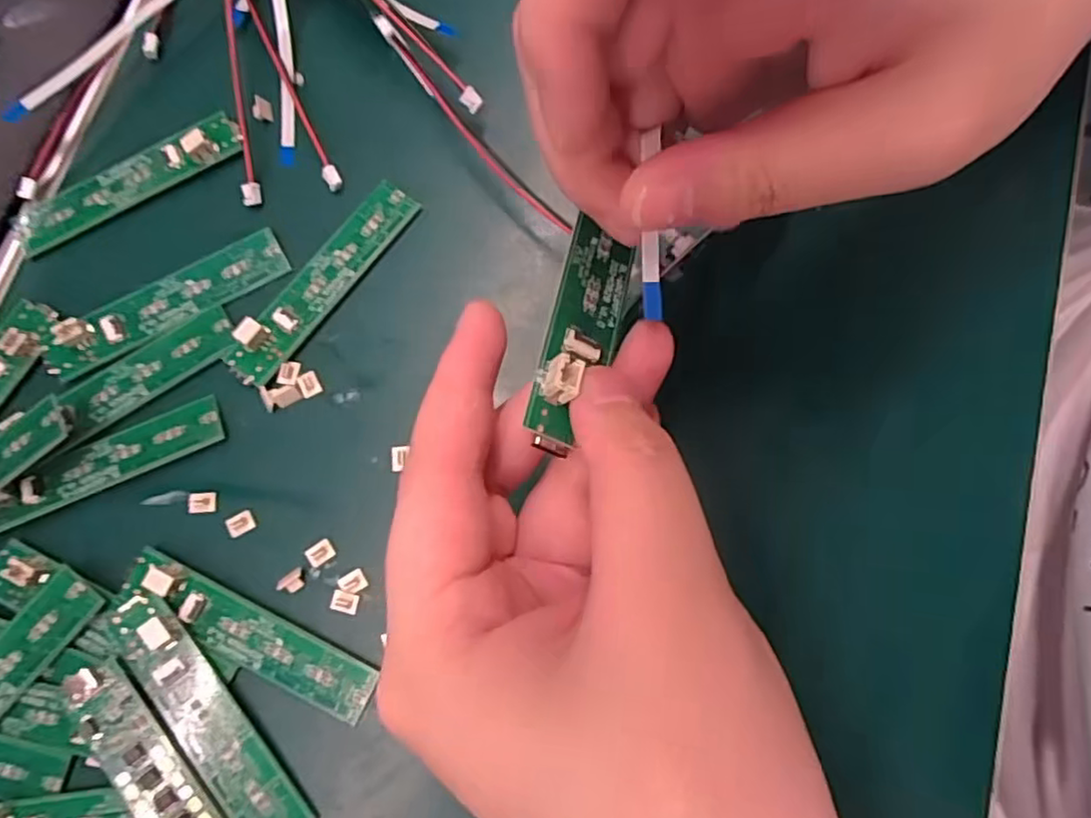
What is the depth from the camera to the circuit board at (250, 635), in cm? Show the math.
Edge pixels: (129, 573), (368, 703)
Actual span across the line of sight ≈ 8.1 cm
Apparent span = √((368 - 129)² + (703 - 573)²) = 272 px
Focal length ≈ 660 px
Depth = focal length × actual span / apparent span = 660 × 8.1 / 272 = 19.7 cm
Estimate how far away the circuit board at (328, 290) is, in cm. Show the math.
Edge pixels: (404, 191), (234, 375)
Actual span across the line of sight ≈ 8.4 cm
Apparent span = √((404 - 234)² + (375 - 191)²) = 251 px
Depth = focal length × actual span / apparent span = 660 × 8.4 / 251 = 22.1 cm
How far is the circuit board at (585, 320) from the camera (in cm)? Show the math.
Edge pixels: (608, 235), (549, 453)
Actual span across the line of sight ≈ 5.1 cm
Apparent span = √((608 - 549)² + (453 - 235)²) = 226 px
Depth = focal length × actual span / apparent span = 660 × 5.1 / 226 = 14.9 cm
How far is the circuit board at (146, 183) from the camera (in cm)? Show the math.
Edge pixels: (26, 235), (239, 128)
Actual span across the line of sight ≈ 8.3 cm
Apparent span = √((239 - 26)² + (235 - 128)²) = 238 px
Depth = focal length × actual span / apparent span = 660 × 8.3 / 238 = 23.0 cm
